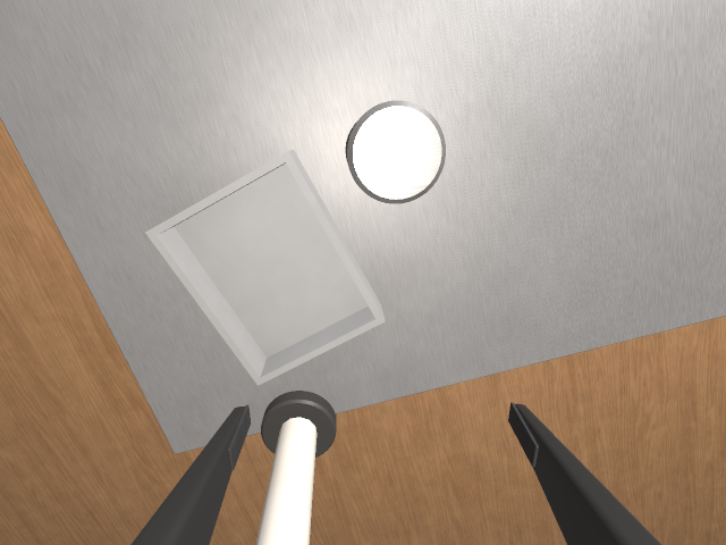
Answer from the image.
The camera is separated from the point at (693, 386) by 1.456 m.
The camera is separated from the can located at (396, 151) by 0.292 m.
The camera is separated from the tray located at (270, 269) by 0.426 m.
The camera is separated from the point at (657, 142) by 0.409 m.
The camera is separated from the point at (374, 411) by 1.416 m.
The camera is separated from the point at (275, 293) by 0.435 m.
